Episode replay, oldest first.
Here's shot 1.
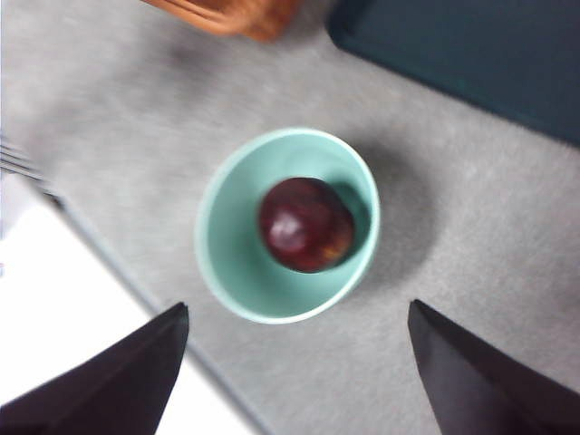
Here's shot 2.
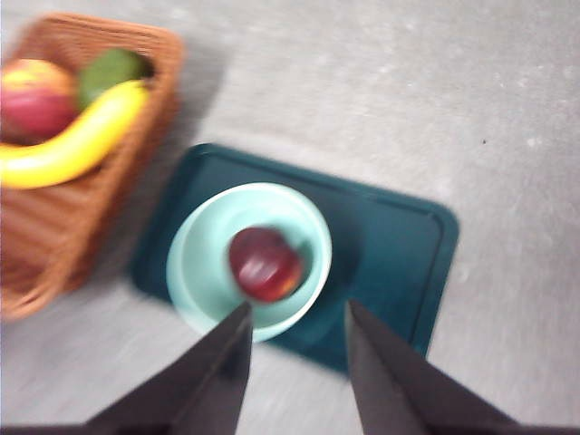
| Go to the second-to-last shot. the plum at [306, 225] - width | 5.4 cm |
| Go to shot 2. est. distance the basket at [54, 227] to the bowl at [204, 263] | 18.0 cm |
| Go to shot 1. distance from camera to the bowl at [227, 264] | 26.9 cm |
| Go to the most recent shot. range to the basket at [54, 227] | 40.4 cm |
